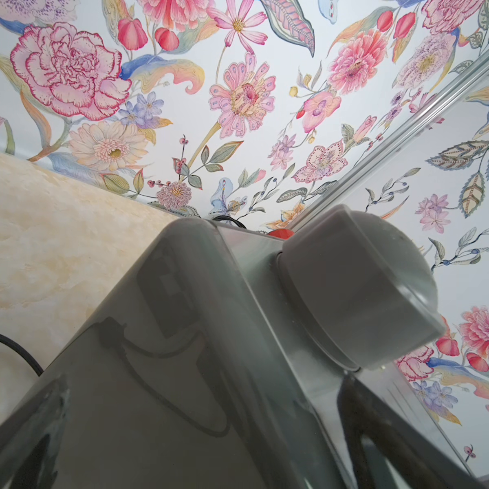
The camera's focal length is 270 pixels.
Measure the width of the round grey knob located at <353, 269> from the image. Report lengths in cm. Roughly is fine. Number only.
6
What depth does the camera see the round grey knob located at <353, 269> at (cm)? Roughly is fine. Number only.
12
